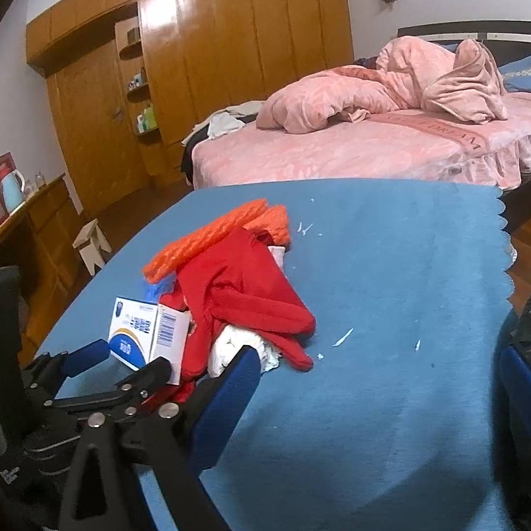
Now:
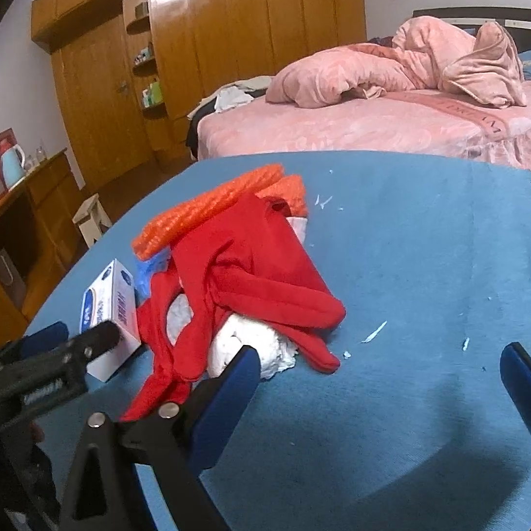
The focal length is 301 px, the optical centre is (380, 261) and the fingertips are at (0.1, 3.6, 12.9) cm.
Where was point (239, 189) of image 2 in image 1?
[230, 223]
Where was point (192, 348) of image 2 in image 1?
[195, 353]
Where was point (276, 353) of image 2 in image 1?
[262, 355]
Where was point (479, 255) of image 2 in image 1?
[436, 270]
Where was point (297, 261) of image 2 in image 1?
[276, 281]
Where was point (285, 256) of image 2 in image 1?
[267, 278]
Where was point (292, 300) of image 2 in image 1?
[272, 312]
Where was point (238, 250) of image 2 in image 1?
[231, 274]
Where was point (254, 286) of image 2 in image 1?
[242, 302]
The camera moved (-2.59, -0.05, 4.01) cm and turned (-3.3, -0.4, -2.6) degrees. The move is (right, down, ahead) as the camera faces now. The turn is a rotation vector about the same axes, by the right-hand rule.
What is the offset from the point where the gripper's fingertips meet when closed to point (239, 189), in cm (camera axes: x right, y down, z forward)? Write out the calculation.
In image 1: (230, 223)
Lens distortion: too large to triangulate
Depth by eye ≈ 20.0 cm
Right of the camera ≈ -10.4 cm
Down from the camera ≈ -5.3 cm
Offset = (right, down, depth) - fingertips = (-10.4, -5.3, 20.0) - (0.1, 3.6, 12.9) = (-10.5, -8.9, 7.1) cm
Between the fingers? no
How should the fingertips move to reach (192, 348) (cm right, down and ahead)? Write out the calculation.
In image 1: (195, 353)
Lens distortion: too large to triangulate
Depth by eye ≈ 14.4 cm
Right of the camera ≈ -10.9 cm
Down from the camera ≈ 5.0 cm
Offset = (right, down, depth) - fingertips = (-10.9, 5.0, 14.4) - (0.1, 3.6, 12.9) = (-11.0, 1.4, 1.5) cm
Between the fingers? no
